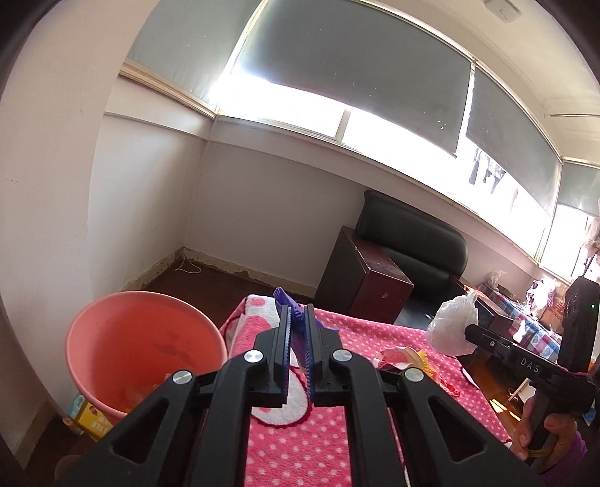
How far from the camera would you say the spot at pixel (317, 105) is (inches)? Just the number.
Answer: 47.4
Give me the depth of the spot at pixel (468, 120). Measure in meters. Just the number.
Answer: 1.101
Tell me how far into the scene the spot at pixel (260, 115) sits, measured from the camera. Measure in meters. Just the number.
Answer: 1.230
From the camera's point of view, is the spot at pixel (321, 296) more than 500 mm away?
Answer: yes
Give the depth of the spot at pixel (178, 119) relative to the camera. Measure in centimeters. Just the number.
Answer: 82.3
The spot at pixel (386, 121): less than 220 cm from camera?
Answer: yes
